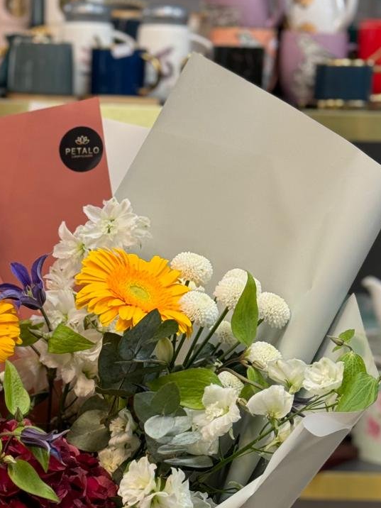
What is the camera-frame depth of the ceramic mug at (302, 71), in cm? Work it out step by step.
Opposite edges: (304, 32), (304, 107)
True size across the view: about 10.5 cm
Apparent size = 107 - 32 = 75 px
Focal length: about 1180 px
Depth = focal length * true size / apparent size = 1180 * 10.5 / 75 = 165.2 cm
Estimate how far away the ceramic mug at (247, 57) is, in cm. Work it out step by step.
Opposite edges: (212, 56), (275, 56)
True size across the view: about 8.8 cm
Apparent size = 275 - 212 = 63 px
Depth = focal length * true size / apparent size = 1180 * 8.8 / 63 = 164.8 cm
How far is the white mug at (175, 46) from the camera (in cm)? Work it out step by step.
Opposite edges: (161, 6), (161, 103)
True size across the view: about 13.3 cm
Apparent size = 103 - 6 = 97 px
Depth = focal length * true size / apparent size = 1180 * 13.3 / 97 = 161.8 cm
